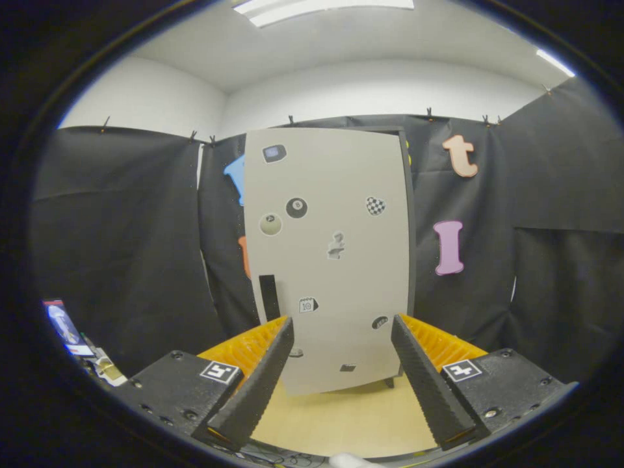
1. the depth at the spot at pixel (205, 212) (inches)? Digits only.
46.3
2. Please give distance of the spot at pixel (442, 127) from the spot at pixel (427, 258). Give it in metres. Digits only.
0.856
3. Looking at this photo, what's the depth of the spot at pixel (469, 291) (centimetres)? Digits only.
88.6
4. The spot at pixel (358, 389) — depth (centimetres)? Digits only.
55.8
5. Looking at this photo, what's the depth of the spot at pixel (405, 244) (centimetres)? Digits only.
45.4
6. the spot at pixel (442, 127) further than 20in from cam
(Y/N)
Y
